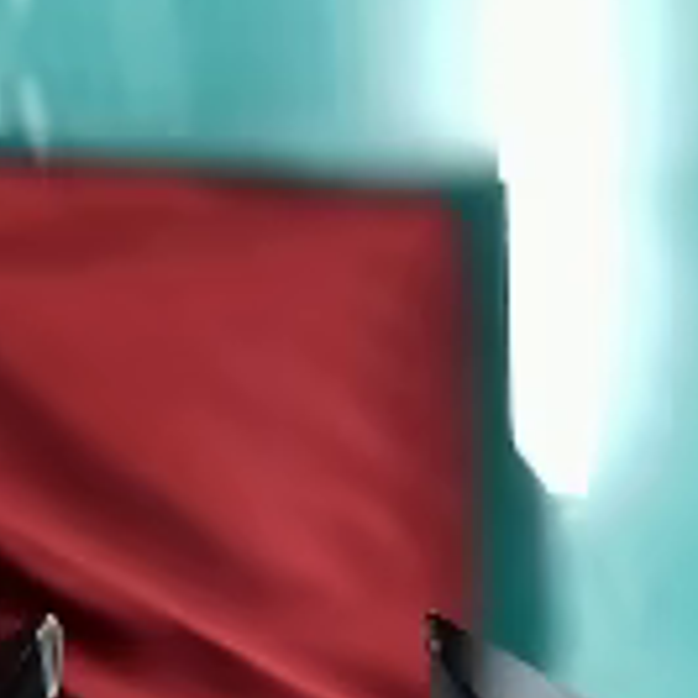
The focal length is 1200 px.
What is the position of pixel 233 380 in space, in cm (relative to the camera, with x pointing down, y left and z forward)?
(0.7, 2.7, 28.6)

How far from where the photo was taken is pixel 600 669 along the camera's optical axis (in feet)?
0.939

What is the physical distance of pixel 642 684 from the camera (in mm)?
283

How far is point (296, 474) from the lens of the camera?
0.292 m

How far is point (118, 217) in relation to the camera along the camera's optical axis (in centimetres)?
28.2

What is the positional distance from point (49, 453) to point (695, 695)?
16.6cm

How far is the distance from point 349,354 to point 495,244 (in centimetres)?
4.1

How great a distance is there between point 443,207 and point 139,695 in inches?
6.59

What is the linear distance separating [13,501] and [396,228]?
0.423ft

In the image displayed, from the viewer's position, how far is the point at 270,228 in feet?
0.876

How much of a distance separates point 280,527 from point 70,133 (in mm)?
108

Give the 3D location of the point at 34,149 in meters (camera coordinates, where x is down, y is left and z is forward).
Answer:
(-0.049, 0.076, 0.290)

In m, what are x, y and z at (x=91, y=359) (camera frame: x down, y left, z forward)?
(0.002, 0.064, 0.296)

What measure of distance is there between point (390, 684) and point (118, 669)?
8.2 cm

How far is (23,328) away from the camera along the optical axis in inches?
11.75

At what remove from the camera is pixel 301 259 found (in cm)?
26.7

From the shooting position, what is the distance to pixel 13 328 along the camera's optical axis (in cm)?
29.9

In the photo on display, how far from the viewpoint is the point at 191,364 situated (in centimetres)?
28.8
